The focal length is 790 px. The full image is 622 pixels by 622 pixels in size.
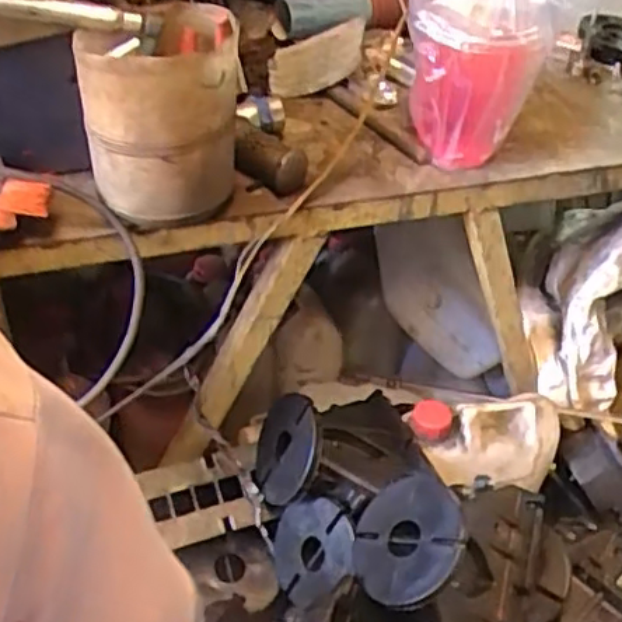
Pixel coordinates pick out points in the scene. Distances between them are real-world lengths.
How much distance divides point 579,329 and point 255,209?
1.602 ft

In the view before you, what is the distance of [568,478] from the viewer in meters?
0.98

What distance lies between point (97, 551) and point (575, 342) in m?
0.83

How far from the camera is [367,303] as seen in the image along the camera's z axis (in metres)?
1.07

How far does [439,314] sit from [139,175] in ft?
1.49

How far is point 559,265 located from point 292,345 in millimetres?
366

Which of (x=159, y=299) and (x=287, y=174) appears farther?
(x=159, y=299)

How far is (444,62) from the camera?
0.74 meters

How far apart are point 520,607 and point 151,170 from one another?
53.5 cm

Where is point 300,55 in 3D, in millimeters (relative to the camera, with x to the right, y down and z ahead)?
(-13, -310, 970)

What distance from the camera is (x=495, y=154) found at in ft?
2.67

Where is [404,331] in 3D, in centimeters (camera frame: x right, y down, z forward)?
(12.3, 2.7, 105.5)

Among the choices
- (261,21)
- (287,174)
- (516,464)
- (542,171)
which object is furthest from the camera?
(261,21)

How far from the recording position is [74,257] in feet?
2.30

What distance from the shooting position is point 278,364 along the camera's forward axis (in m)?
1.09

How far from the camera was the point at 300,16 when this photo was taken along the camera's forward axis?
987mm

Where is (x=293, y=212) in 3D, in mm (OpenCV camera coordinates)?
(-16, -92, 743)

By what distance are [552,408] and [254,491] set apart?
1.227 ft

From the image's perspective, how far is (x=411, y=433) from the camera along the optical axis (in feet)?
3.04

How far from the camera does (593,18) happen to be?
3.447ft

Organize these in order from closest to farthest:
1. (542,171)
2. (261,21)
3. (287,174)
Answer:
1. (287,174)
2. (542,171)
3. (261,21)

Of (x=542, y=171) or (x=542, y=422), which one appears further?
(x=542, y=422)

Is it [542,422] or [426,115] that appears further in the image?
[542,422]
